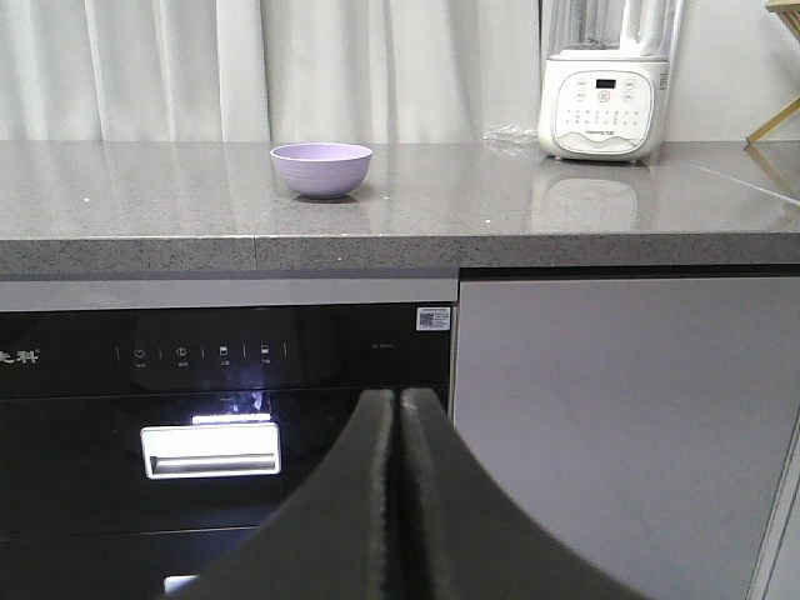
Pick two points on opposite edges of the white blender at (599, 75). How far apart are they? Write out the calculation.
Actual size ≈ 19.7 cm
Opposite edges: (546, 68), (668, 85)
Size in pixels = √((668 − 546)² + (85 − 68)²) = 123 px
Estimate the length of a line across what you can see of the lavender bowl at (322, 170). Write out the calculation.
Actual size ≈ 11.3 cm
Opposite edges: (278, 170), (366, 170)
Size in pixels = 366 − 278 = 88 px
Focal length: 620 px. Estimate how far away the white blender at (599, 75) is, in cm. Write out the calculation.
Distance from the camera = focal length × actual size ÷ size in pixels = 620 × 19.7 ÷ 123 = 99.3 cm
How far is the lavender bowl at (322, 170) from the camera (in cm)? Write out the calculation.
Distance from the camera = focal length × actual size ÷ size in pixels = 620 × 11.3 ÷ 88 = 79.6 cm
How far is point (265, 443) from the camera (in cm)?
78.5
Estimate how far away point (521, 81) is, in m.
1.27
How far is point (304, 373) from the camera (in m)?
0.75
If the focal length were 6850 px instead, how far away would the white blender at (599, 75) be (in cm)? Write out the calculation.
Distance from the camera = focal length × actual size ÷ size in pixels = 6850 × 19.7 ÷ 123 = 1097.1 cm
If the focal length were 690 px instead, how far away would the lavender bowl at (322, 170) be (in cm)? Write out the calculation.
Distance from the camera = focal length × actual size ÷ size in pixels = 690 × 11.3 ÷ 88 = 88.6 cm
